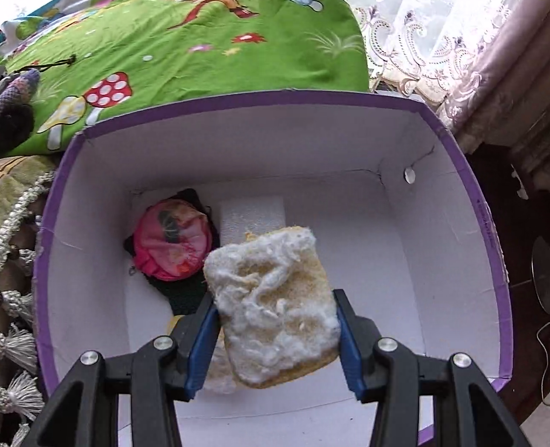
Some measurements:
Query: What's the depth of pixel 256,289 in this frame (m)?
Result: roughly 0.096 m
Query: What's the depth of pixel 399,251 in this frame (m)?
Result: roughly 0.255 m
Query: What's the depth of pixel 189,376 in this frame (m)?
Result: roughly 0.068 m
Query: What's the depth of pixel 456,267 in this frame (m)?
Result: roughly 0.182 m
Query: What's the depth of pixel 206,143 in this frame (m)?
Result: roughly 0.212 m
